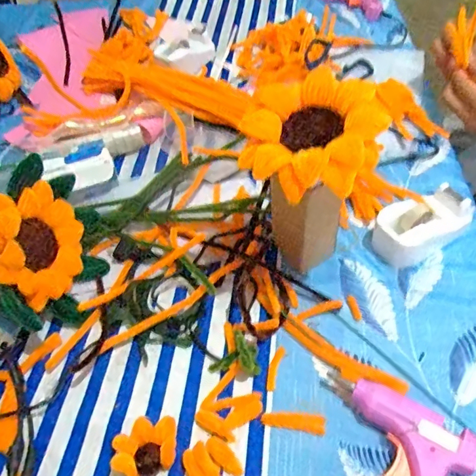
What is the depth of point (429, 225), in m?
0.460
